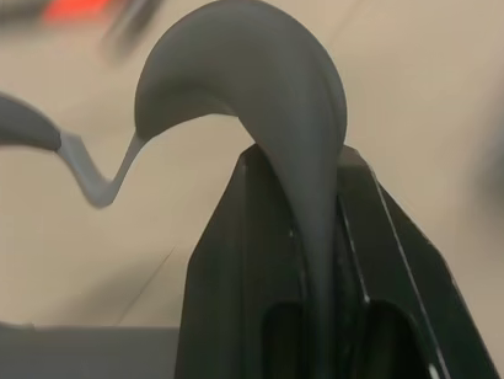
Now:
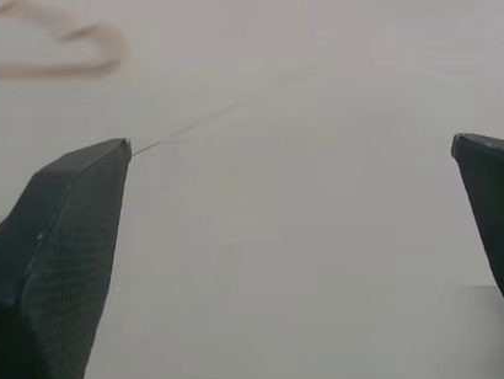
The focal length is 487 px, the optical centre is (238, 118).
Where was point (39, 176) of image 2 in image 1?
on the gripper
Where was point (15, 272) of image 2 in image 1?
on the gripper
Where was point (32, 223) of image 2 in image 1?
on the gripper
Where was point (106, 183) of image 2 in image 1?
on the gripper
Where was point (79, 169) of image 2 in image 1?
on the gripper
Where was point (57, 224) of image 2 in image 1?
on the gripper
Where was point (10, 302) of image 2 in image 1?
on the gripper
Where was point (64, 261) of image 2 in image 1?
on the gripper
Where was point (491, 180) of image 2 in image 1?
on the gripper
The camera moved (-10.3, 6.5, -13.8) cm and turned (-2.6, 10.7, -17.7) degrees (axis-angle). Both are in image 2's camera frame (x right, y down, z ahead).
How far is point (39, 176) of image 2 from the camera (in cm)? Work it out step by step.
In image 1: it moves with the camera, so can't triangulate
Depth by eye ≈ 7.5 cm
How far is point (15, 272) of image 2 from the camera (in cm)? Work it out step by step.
In image 1: it moves with the camera, so can't triangulate
Depth by eye ≈ 5.8 cm
